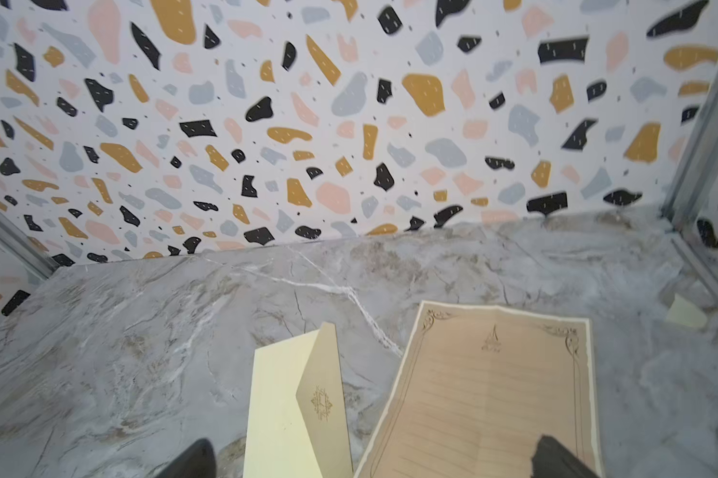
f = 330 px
Tell me how far the end effector's fingertips are from the letter at (485, 408). Measure in cm. A rough figure will do.
25 centimetres
Give the distance from the end effector fingertips to the small yellow paper scrap at (686, 311). Measure in cm. A rough figure will do.
40 centimetres
if the hand moves 9.9 centimetres straight ahead, does it still fall short of the envelope at (280, 434)
(Y/N)
Y
Which direction, left or right, aligns the end effector with the envelope at (280, 434)?
left
